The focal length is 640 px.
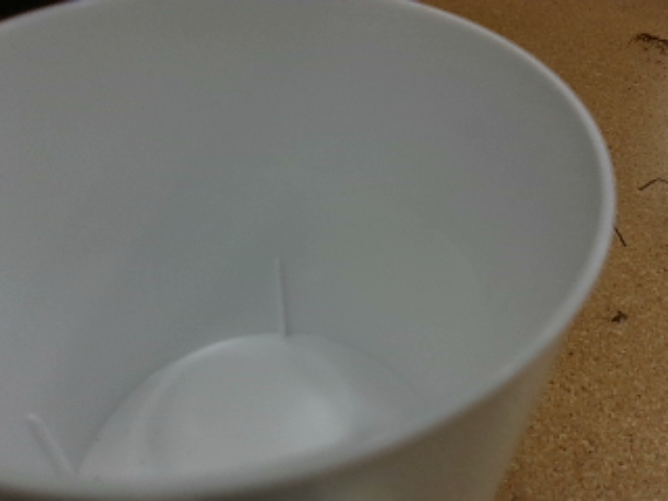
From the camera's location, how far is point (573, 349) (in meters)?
0.268

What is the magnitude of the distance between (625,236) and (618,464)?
0.450 ft

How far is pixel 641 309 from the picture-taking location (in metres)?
0.286

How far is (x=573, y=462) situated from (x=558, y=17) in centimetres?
44.6

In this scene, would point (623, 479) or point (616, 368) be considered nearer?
point (623, 479)

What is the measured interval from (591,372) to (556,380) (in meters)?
0.016

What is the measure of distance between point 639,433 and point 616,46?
375 mm

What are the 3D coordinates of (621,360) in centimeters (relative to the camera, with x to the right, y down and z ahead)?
(11.3, 4.5, 26.4)

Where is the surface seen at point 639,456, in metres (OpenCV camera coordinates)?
(0.105, 0.073, 0.229)

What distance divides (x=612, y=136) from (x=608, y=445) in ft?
0.768

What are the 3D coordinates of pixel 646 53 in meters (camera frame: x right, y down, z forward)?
(0.236, -0.154, 0.505)

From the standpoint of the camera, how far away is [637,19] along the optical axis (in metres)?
0.560

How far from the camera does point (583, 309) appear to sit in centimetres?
28.5

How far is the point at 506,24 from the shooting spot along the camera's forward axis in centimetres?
54.8

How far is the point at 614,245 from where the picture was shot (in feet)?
1.054

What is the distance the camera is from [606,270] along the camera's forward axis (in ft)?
1.007

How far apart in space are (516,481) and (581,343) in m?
0.075

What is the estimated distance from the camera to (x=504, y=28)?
0.541m

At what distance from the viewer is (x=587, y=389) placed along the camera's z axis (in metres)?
0.252
